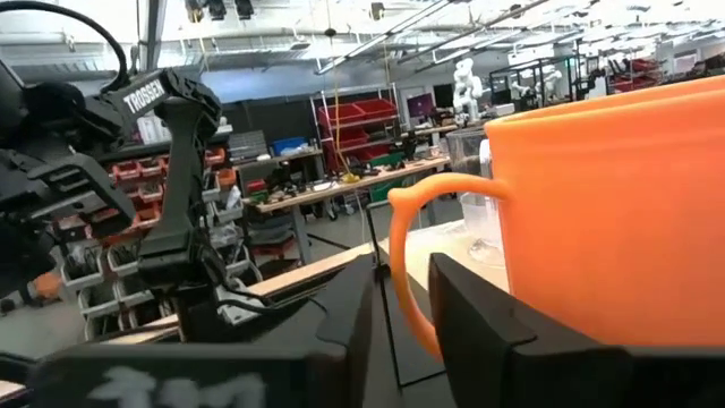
If the orange mug at pixel x=607, y=183 and the handle at pixel x=409, y=198 traded places in a tray, with the orange mug at pixel x=607, y=183 moving to where the handle at pixel x=409, y=198 is, which way in the image would the orange mug at pixel x=607, y=183 move, left or right?
left

After a vertical cut through the gripper's center, which piece, left or right, should I keep to get rid of the orange mug at pixel x=607, y=183?
left

